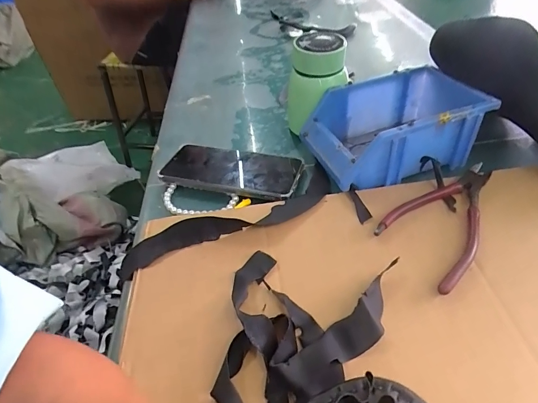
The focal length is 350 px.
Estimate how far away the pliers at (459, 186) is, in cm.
33.4
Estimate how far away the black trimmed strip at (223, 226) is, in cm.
35.4
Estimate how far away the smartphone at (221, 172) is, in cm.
40.8
